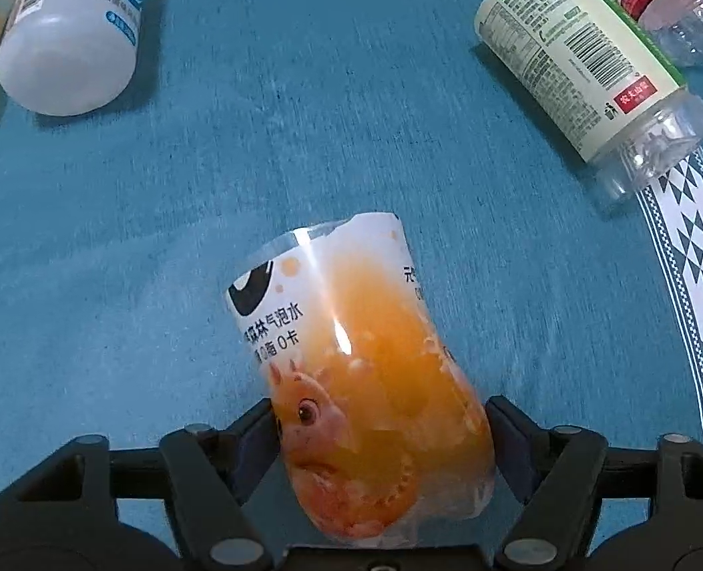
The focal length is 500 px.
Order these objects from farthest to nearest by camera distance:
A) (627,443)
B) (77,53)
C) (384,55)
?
(384,55) → (627,443) → (77,53)

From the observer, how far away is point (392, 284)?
125mm

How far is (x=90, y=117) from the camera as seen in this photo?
0.19 m

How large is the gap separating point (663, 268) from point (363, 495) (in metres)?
0.18

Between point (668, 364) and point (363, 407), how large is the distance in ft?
0.51

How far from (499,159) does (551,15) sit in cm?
6.7

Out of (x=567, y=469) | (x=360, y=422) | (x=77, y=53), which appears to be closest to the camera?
(x=567, y=469)

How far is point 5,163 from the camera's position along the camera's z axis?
177mm

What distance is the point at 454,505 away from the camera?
0.12 metres

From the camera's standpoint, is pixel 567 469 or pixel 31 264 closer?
pixel 567 469

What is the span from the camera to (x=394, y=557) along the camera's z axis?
0.06 metres

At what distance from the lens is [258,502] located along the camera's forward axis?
0.514ft

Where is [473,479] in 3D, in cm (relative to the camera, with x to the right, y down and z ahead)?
(3.2, 5.2, 12.2)

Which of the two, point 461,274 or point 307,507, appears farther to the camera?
point 461,274

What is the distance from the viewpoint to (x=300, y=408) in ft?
0.40

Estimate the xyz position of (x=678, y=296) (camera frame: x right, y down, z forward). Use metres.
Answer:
(0.154, 0.005, 0.198)

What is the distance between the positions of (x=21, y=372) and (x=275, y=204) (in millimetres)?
120

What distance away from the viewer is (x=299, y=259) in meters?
0.12

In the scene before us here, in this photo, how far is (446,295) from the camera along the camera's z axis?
7.27 inches

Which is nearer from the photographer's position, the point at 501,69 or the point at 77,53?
the point at 77,53

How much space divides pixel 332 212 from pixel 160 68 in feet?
0.35

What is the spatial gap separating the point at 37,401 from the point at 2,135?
0.12 meters

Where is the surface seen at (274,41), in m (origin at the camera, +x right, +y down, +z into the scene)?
(-0.036, -0.111, 0.206)
